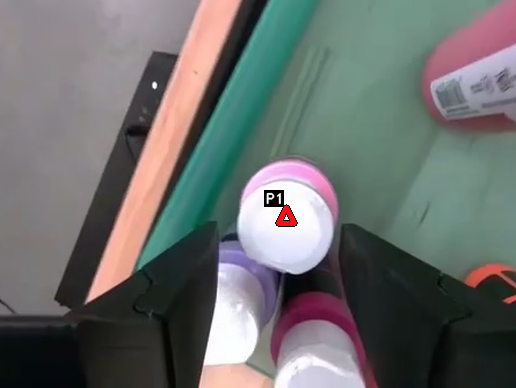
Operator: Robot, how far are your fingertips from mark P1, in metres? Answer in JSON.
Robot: {"value_m": 0.016}
